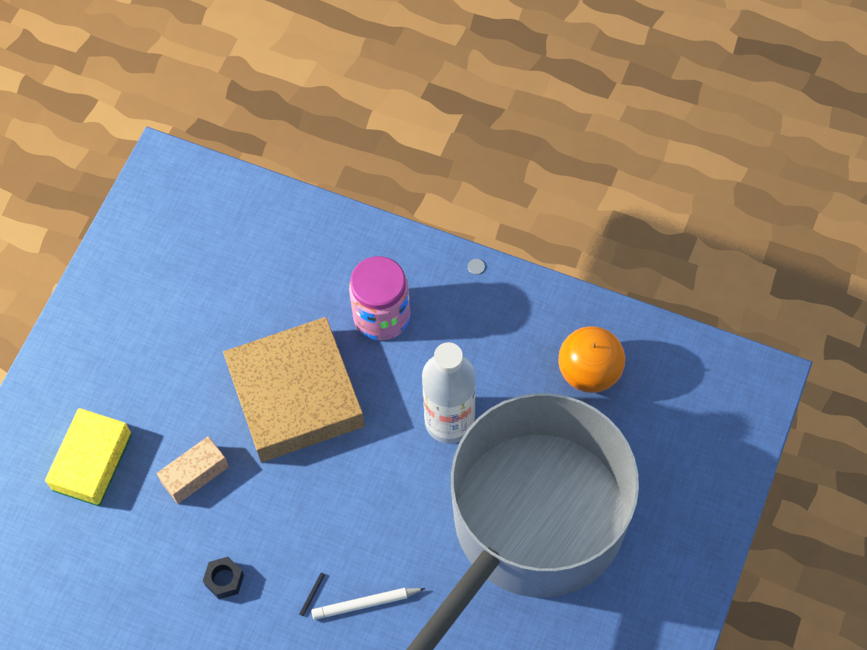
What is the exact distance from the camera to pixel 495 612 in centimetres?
176.1

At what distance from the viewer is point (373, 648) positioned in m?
1.747

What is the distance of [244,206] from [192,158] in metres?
0.098

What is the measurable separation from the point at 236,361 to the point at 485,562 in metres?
0.393

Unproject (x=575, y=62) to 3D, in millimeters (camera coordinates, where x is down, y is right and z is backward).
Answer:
(-469, 254, -2863)

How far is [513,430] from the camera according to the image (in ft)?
5.974

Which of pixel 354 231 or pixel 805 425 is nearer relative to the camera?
pixel 354 231

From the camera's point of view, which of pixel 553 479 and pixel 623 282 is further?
pixel 623 282

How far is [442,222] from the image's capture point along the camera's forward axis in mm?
2731

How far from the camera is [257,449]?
1.801 meters

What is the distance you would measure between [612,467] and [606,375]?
10.4 cm

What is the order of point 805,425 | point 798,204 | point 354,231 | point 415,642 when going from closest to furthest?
point 415,642, point 354,231, point 805,425, point 798,204

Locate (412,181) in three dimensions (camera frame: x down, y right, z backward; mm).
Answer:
(-248, -36, -2766)

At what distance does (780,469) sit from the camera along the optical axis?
2.534m

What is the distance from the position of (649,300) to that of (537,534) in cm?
94.3

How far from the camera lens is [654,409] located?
1858mm

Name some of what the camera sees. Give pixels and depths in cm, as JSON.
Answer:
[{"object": "nut", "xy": [219, 567], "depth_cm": 177.4}]

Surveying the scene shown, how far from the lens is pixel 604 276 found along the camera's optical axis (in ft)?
8.800
